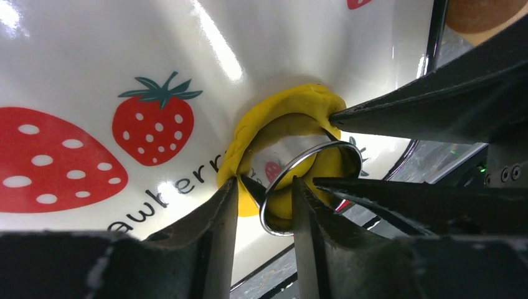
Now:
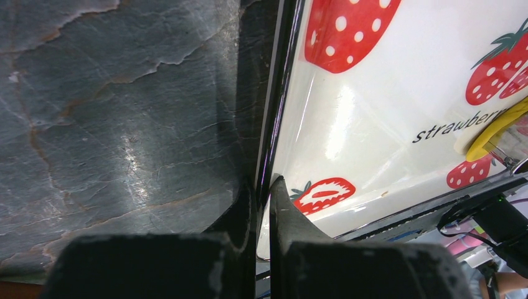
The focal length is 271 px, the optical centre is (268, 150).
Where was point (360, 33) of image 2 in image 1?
out of view
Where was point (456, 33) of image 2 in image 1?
out of view
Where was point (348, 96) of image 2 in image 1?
out of view
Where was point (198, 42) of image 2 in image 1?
out of view
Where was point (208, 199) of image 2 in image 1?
out of view
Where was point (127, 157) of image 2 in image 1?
out of view
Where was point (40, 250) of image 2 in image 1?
out of view
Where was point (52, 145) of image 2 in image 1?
out of view
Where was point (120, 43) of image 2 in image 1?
out of view
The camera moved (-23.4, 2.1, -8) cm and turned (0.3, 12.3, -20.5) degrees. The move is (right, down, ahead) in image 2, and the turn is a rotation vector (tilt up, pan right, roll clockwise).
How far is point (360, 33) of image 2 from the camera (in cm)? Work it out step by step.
Same point in image 1: out of view, so can't triangulate
Estimated depth ≈ 10.6 cm
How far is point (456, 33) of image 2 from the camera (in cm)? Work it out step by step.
Same point in image 1: out of view, so can't triangulate
Estimated depth ≈ 12.7 cm
